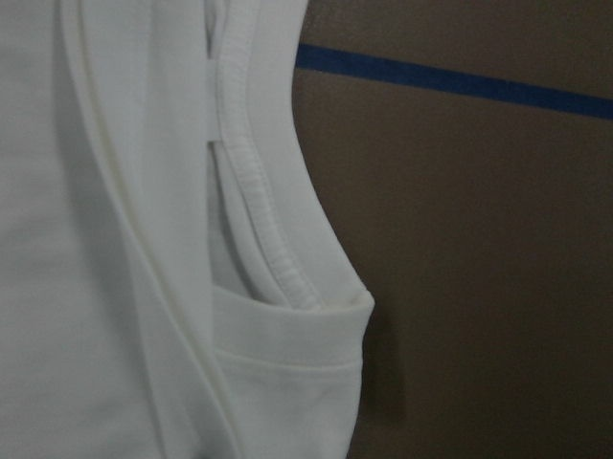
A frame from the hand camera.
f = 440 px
- depth check: the spot at pixel [416, 229] beyond the spot at pixel [301, 431]?
- yes
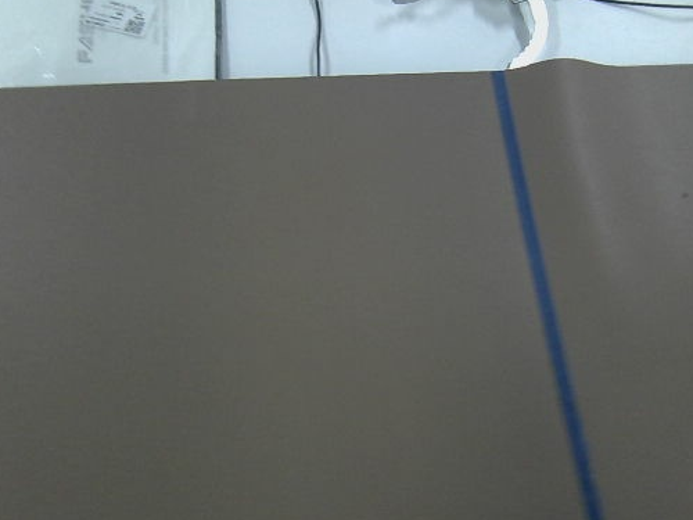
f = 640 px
- depth check: the spot at pixel [635, 6] beyond the spot at pixel [499, 193]?
- yes
